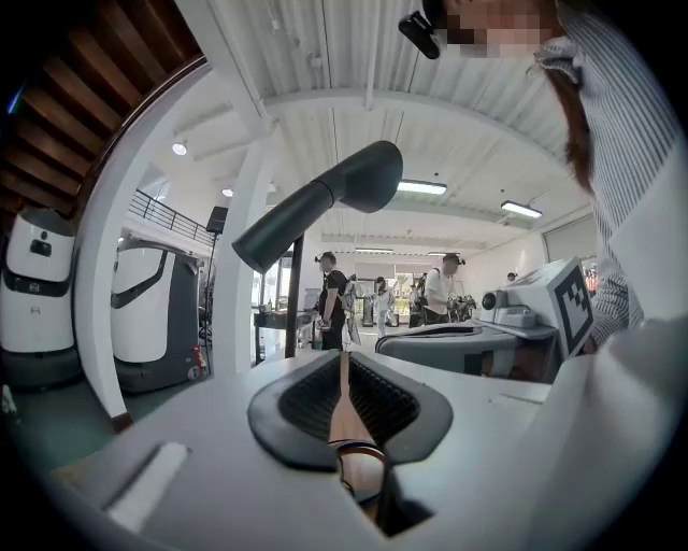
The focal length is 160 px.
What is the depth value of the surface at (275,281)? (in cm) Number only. 639.4
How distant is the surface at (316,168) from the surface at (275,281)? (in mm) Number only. 5235
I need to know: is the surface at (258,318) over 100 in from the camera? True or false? False.
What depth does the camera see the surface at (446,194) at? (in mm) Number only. 2503
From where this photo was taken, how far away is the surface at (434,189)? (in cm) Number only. 192.9
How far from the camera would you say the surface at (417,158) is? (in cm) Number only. 182.4
